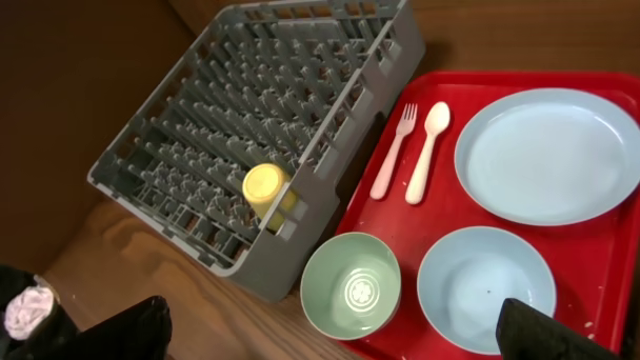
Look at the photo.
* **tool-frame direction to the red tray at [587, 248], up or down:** down
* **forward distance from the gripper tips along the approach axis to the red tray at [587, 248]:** 208 millimetres
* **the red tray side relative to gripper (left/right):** right
